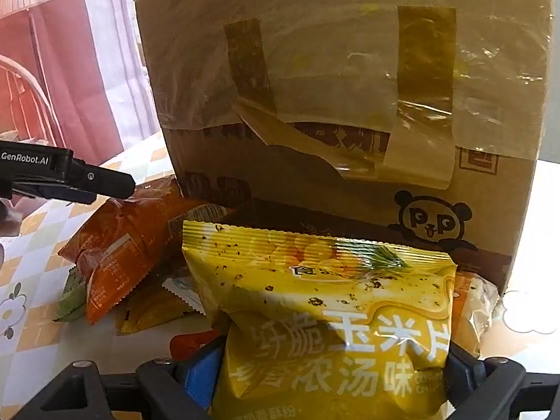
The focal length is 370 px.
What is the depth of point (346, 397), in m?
0.10
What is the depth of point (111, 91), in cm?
53.8
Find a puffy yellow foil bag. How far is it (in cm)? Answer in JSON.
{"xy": [338, 329], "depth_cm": 10.4}
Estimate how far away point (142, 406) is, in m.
0.08
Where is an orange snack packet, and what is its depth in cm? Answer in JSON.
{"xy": [125, 239], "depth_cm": 22.1}
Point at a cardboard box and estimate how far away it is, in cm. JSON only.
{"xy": [344, 76], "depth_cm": 18.4}
